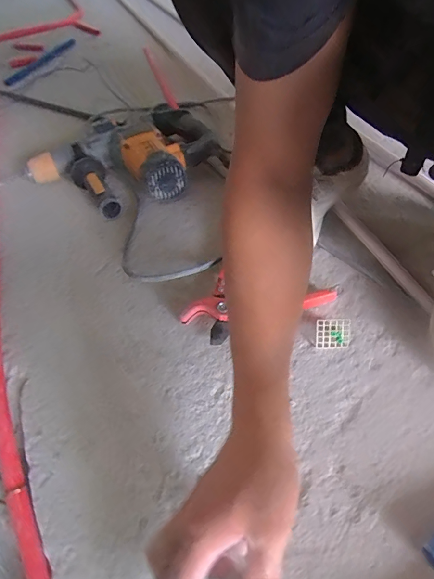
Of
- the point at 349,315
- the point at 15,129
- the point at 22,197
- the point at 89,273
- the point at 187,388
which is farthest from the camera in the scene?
the point at 15,129

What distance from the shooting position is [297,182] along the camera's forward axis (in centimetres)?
33.4

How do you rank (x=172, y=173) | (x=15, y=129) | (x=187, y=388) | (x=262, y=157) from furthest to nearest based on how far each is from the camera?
(x=15, y=129) → (x=172, y=173) → (x=187, y=388) → (x=262, y=157)

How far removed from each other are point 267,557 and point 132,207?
1.957ft

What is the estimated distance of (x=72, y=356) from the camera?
1.681 ft

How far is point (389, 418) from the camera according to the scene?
1.380 ft

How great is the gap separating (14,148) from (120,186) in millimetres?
384

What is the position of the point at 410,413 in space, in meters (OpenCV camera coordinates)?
(0.219, 0.140, 0.423)

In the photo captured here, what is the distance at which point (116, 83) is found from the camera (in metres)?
1.353

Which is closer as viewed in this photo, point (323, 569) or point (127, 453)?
point (323, 569)

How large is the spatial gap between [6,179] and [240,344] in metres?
0.684

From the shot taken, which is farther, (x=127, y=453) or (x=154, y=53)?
(x=154, y=53)

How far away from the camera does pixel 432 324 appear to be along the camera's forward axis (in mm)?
475

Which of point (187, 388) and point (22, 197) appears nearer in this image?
point (187, 388)

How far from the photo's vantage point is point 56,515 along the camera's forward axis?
0.387 metres

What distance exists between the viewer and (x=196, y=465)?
16.04 inches

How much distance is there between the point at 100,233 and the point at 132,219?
63 millimetres

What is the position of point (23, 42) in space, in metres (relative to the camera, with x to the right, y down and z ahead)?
(-0.665, -0.854, 1.318)

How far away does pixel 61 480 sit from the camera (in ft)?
1.340

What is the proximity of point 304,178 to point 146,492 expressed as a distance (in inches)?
13.75

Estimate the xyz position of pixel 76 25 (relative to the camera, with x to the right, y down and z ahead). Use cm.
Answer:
(-54.3, -102.3, 147.2)

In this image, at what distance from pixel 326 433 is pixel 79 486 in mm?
269

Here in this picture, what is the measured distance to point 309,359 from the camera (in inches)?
18.74
